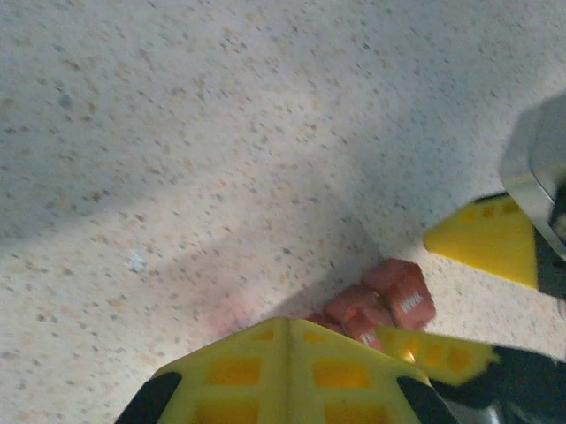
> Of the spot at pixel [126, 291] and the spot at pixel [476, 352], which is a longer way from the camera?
the spot at pixel [126, 291]
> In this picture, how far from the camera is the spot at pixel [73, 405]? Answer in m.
around 0.142 m
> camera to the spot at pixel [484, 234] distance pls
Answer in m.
around 0.179 m
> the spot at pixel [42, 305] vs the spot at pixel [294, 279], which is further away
the spot at pixel [294, 279]
